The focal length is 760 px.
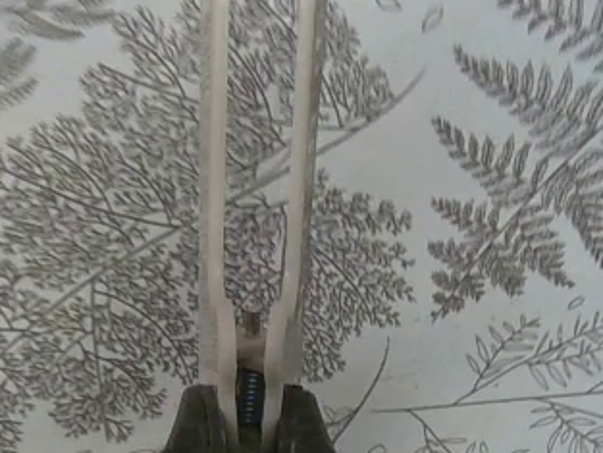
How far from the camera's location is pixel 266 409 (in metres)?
0.14

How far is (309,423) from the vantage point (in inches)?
4.80

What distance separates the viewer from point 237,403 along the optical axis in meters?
0.13

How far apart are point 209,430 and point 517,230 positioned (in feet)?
0.41

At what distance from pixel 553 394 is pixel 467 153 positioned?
77mm

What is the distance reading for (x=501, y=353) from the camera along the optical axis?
0.713 ft

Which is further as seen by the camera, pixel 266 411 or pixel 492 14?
pixel 492 14

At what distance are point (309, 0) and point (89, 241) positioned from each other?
3.22 inches

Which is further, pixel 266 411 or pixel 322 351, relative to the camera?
pixel 322 351

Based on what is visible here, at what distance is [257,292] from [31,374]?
6.6 cm

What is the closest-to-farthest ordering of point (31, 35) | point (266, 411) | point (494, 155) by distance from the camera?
point (266, 411)
point (31, 35)
point (494, 155)

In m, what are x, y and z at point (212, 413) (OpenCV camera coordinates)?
(-0.015, 0.032, 0.127)

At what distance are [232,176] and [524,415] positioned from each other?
0.11 metres

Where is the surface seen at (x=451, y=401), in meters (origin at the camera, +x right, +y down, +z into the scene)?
(0.044, 0.051, 0.218)

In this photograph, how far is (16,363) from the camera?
0.20m

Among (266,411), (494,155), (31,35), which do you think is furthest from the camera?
(494,155)

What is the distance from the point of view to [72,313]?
200 millimetres

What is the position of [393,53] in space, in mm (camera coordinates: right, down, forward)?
(23, -43, 198)

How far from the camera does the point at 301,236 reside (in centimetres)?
19.9

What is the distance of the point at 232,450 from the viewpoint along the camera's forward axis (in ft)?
0.37

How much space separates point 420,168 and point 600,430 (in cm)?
9.9

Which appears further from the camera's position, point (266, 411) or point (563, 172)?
point (563, 172)

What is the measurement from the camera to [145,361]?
8.05 inches
